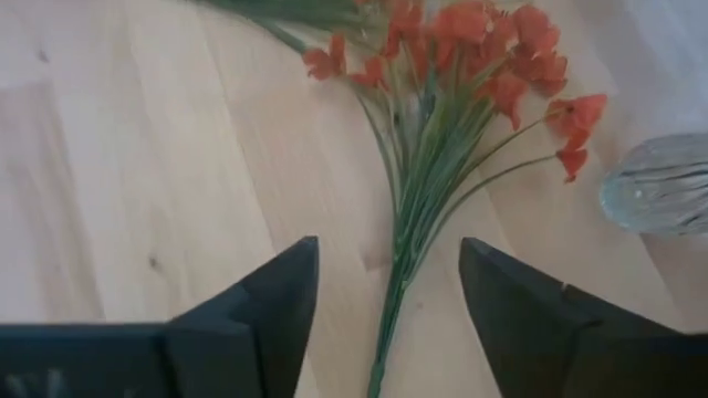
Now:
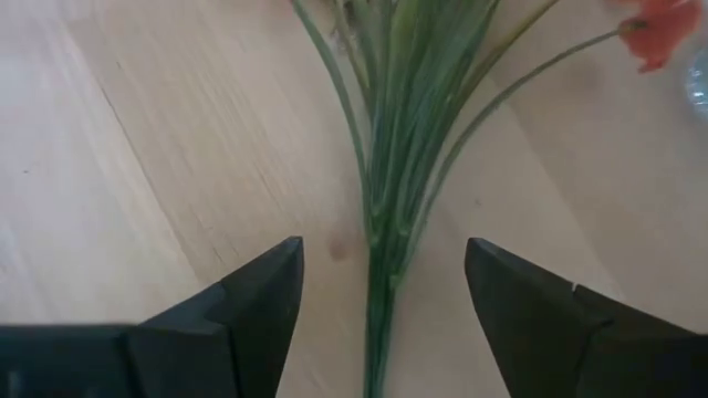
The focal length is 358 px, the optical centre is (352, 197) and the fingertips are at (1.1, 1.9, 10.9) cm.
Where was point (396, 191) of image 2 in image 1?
[413, 230]
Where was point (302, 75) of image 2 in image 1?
[363, 153]
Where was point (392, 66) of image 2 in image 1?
[418, 156]
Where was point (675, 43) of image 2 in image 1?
[577, 169]
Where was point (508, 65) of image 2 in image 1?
[489, 165]
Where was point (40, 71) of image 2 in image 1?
[207, 129]
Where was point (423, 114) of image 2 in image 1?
[433, 190]
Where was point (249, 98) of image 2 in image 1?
[328, 163]
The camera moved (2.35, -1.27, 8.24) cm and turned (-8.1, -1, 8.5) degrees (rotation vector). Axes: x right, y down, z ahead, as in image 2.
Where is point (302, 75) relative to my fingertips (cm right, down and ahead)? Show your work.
Match in image 1: (363, 153)
Lens distortion: small
Corrected for the turn = (363, 153) rotated by (8.1, 1, -8.5) degrees = (359, 99)
Disparity in x = 359 - 302 = 57 px
Pixels from centre = 359 - 352 = 7 px
Depth = (focal length · move right - pixels from centre · move ahead) / disparity = (358 · 2.35 - 7 · 8.24) / 57 = (841.3 - 57.68) / 57 = 783.62 / 57 = 13.7 cm
Right of the camera = (x - centre x) · depth / focal length = (302 - 352) · 13.7 / 358 = -1.9 cm
Down from the camera = (y - centre y) · depth / focal length = (75 - 197) · 13.7 / 358 = -4.7 cm
Offset = (right, down, depth) - fingertips = (-1.9, -4.7, 13.7) - (1.1, 1.9, 10.9) = (-3.0, -6.6, 2.8) cm
If I closed now, would that point be between the fingertips? no
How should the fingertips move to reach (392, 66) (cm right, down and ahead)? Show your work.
Match in image 1: (418, 156)
Lens distortion: small
Corrected for the turn = (418, 156) rotated by (8.1, 1, -8.5) degrees = (416, 93)
Disparity in y = 93 - 66 = 27 px
Pixels from centre = 93 - 197 = -104 px
Depth = (focal length · move down - pixels from centre · move ahead) / disparity = (358 · (-1.27) - (-104) · 8.24) / 27 = (-454.66 - (-856.96)) / 27 = 402.3 / 27 = 14.9 cm
Right of the camera = (x - centre x) · depth / focal length = (392 - 352) · 14.9 / 358 = 1.7 cm
Down from the camera = (y - centre y) · depth / focal length = (66 - 197) · 14.9 / 358 = -5.5 cm
Offset = (right, down, depth) - fingertips = (1.7, -5.5, 14.9) - (1.1, 1.9, 10.9) = (0.6, -7.4, 4.0) cm
If I closed now, would that point be between the fingertips? no
